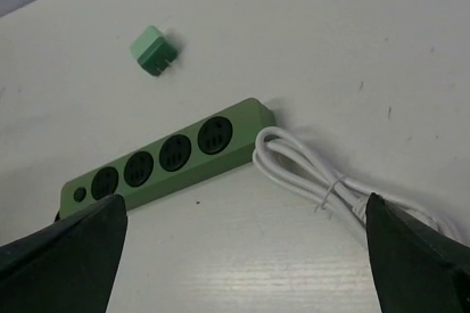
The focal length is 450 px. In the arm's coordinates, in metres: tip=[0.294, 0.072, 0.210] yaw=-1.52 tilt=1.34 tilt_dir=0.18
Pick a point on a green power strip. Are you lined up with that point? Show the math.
Green power strip: at (216, 145)
Spot straight below the gripper: (401, 284)
Error right in the picture: about -0.137 m
Error up in the picture: about 0.124 m
Picture right, in the arm's axes = (cos(yaw), sin(yaw)) = (cos(-1.52), sin(-1.52)) = (0.051, -0.999)
Picture up, in the arm's axes = (-sin(yaw), cos(yaw)) = (0.999, 0.051)
Move = error right * picture right + error up * picture up = -0.137 * (0.051, -0.999) + 0.124 * (0.999, 0.051) = (0.117, 0.143) m
Target = tip + move = (0.294, 0.072) + (0.117, 0.143) = (0.411, 0.215) m
Distance to move = sqrt(0.117^2 + 0.143^2) = 0.185 m
Lined up (within 0.02 m)? 0.185 >= 0.02, so no
